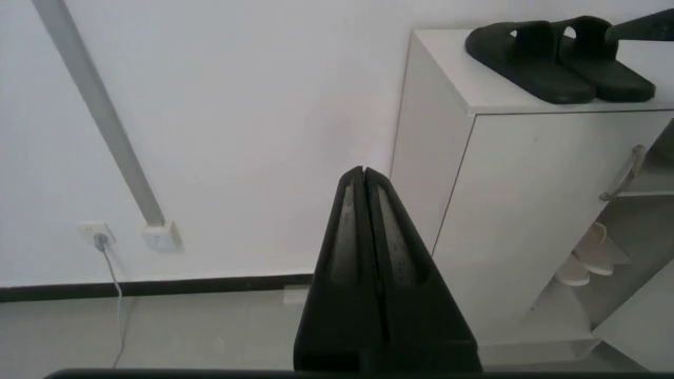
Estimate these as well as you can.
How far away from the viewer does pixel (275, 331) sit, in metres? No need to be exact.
1.07 m

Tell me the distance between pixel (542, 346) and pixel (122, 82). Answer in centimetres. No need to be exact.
131 cm

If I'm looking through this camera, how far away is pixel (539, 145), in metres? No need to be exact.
0.45 m

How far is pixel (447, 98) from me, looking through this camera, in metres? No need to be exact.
0.49 m

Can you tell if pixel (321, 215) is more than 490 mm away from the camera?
yep

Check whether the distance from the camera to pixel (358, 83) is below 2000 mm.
yep

